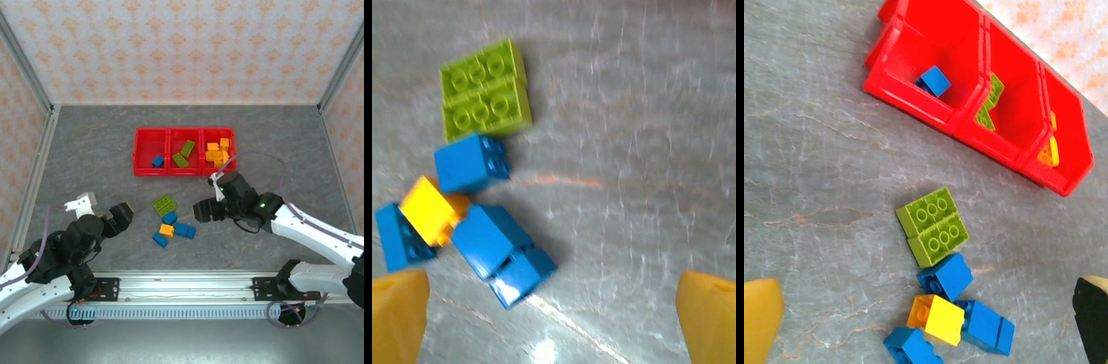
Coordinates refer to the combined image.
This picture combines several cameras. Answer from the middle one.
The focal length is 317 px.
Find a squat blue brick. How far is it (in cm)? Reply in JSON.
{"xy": [470, 162], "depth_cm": 21.4}
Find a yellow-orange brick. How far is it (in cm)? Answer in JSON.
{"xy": [432, 211], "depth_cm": 21.8}
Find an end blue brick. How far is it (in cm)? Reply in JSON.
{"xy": [401, 239], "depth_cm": 22.5}
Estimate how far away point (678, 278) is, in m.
0.19
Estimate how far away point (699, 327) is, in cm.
8.1
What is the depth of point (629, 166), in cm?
20.8
